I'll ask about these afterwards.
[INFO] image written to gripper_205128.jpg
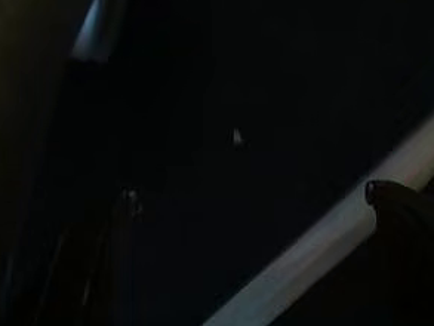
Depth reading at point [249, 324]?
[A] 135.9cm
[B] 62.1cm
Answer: B
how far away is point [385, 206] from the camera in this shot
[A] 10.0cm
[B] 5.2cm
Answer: A
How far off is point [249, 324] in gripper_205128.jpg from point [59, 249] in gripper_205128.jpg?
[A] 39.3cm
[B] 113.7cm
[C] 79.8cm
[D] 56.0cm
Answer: D
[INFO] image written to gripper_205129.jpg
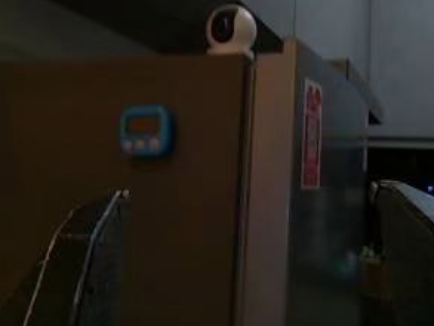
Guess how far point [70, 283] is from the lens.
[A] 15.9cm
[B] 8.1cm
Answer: B
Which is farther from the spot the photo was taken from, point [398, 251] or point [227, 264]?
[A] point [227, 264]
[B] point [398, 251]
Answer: A
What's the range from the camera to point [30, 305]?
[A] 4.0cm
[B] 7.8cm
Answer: B
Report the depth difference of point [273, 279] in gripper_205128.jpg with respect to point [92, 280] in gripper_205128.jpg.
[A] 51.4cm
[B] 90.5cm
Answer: A
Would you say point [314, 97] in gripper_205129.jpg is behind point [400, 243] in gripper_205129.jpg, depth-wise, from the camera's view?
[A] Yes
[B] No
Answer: A
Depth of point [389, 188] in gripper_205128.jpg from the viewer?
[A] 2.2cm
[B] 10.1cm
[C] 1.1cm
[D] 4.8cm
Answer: B
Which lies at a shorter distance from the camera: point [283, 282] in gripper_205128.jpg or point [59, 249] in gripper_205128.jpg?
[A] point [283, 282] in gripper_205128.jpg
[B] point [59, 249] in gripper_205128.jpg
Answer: B
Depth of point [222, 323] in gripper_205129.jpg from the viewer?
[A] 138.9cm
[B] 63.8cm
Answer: B
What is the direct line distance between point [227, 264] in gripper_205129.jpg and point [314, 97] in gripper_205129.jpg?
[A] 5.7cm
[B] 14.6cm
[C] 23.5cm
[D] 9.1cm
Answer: C
